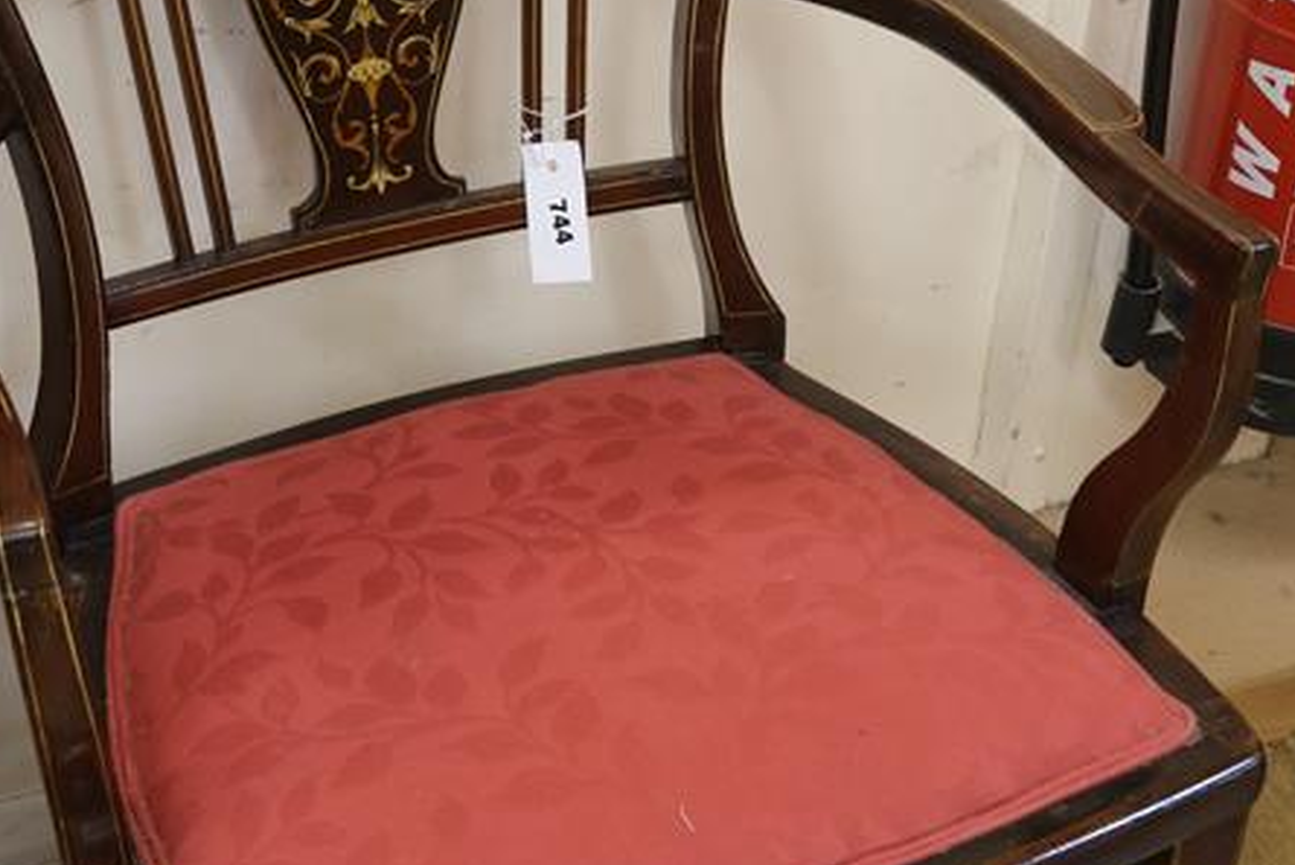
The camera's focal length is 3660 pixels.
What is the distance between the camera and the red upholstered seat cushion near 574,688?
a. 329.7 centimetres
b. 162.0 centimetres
b.
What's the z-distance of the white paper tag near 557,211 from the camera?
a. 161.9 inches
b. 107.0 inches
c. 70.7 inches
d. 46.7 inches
c.
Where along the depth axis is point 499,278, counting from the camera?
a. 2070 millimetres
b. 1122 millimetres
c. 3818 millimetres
a.
